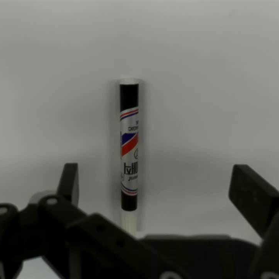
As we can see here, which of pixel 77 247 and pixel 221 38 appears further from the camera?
pixel 221 38

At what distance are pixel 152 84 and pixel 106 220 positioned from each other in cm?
16.9

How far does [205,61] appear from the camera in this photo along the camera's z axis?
0.247m

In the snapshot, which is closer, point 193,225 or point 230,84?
point 230,84

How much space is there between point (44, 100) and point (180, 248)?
0.183 meters

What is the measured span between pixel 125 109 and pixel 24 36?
100 mm

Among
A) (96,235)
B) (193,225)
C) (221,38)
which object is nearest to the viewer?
(96,235)

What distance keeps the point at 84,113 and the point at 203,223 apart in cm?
16.2

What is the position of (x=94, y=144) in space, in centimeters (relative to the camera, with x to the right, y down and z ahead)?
(-4.1, 0.4, 25.3)

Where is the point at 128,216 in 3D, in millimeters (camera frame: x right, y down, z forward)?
(-10, 73, 268)

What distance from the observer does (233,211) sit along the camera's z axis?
11.58 inches

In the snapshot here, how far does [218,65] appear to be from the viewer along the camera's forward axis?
0.249m

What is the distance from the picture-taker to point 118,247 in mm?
83

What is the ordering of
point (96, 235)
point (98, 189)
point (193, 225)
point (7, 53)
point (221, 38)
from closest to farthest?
point (96, 235), point (7, 53), point (221, 38), point (98, 189), point (193, 225)

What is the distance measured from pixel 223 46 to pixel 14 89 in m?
0.177

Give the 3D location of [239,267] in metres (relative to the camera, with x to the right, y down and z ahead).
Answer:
(0.029, 0.038, 0.088)

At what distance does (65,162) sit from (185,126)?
112 millimetres

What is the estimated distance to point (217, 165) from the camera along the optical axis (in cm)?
27.7

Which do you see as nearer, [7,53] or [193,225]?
[7,53]

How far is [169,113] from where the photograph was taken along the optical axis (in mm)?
255

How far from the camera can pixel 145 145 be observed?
26.0cm

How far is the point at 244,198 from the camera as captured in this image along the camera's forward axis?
0.153m

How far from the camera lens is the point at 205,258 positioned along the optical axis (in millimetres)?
91
